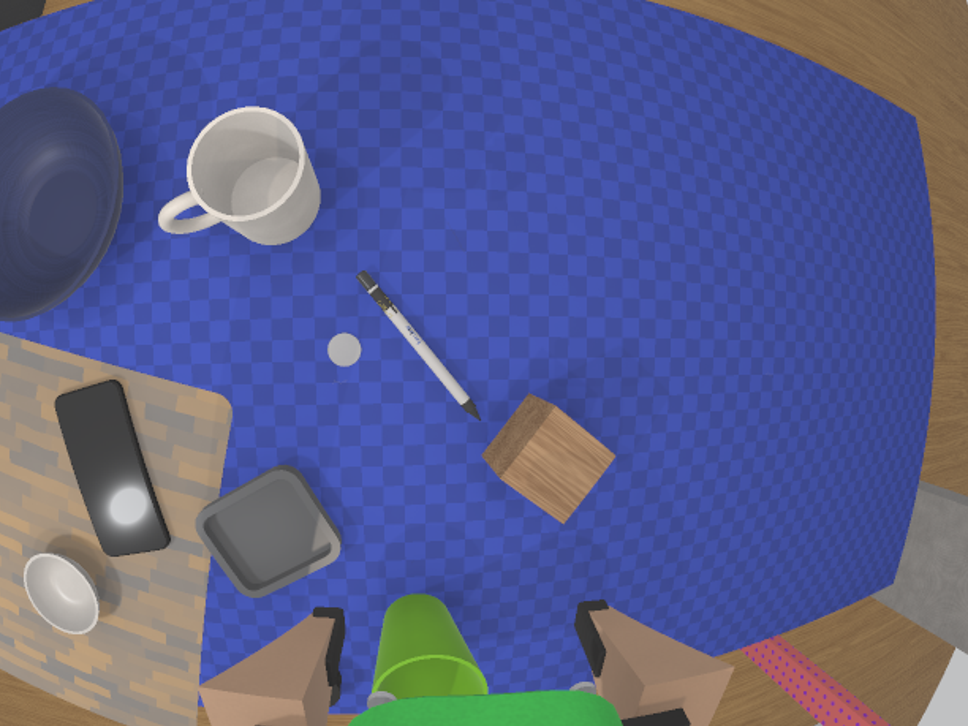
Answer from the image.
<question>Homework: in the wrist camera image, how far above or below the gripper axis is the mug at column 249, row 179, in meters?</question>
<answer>Up: 0.16 meters</answer>
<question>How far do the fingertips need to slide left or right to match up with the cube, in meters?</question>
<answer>Right: 0.07 meters</answer>
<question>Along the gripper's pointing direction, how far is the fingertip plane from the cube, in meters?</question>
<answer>0.21 meters</answer>
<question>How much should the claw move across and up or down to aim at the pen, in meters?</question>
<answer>Left: 0.01 meters, then up: 0.04 meters</answer>
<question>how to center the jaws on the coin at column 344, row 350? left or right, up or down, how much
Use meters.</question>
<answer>Left: 0.07 meters, then up: 0.03 meters</answer>
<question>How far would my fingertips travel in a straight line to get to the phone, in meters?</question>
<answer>0.35 meters</answer>
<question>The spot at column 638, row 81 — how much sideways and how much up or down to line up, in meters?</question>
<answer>Right: 0.18 meters, then up: 0.27 meters</answer>
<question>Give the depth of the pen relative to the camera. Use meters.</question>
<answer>0.37 meters</answer>
